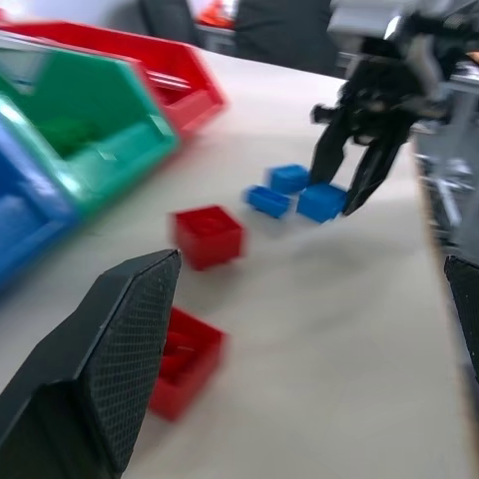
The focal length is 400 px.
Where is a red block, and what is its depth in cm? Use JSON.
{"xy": [192, 356], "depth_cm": 15.2}
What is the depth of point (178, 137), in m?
0.300
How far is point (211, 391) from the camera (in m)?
0.159
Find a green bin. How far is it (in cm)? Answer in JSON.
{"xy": [90, 122], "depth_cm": 29.2}
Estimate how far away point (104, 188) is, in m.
0.214
